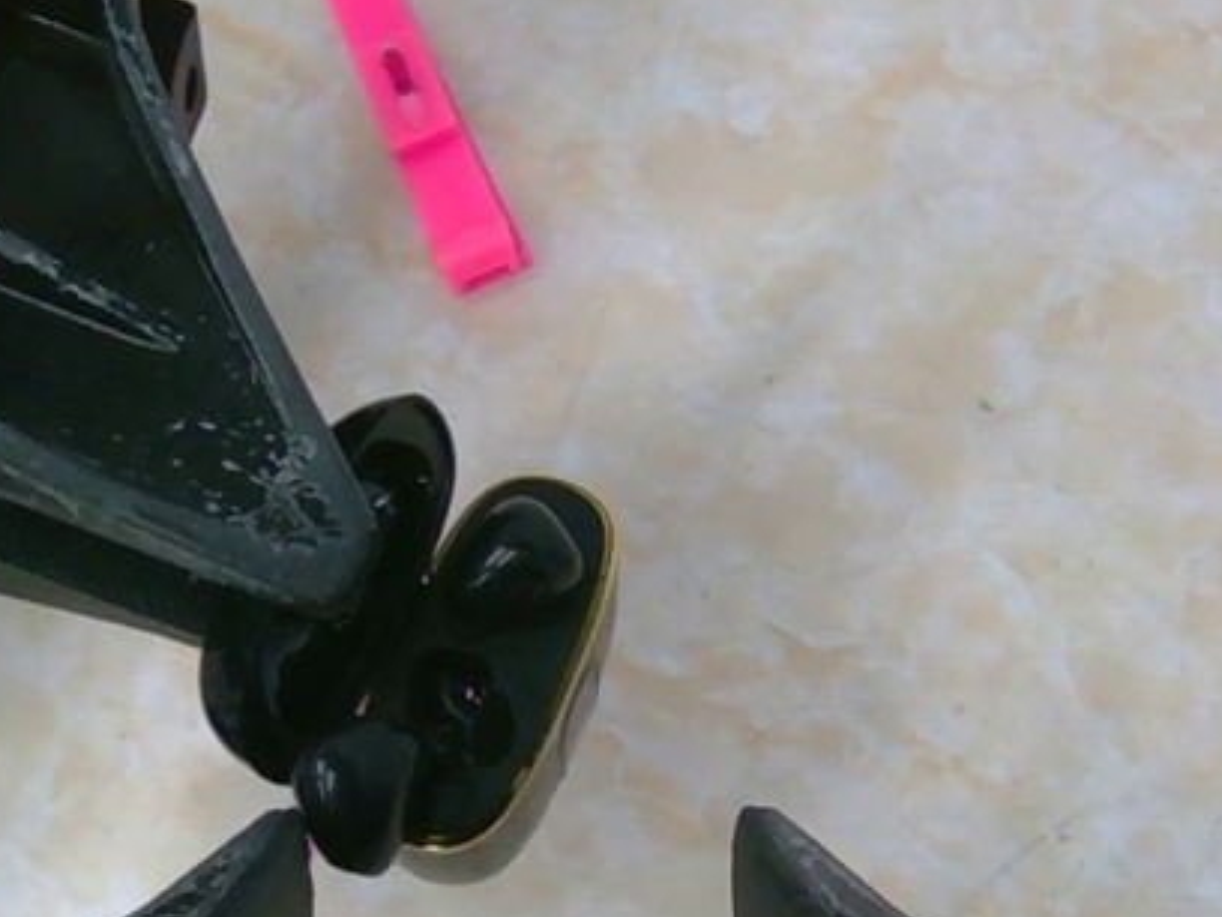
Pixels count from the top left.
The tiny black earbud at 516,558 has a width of 1.7 cm.
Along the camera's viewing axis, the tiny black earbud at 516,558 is 16.1 cm out.
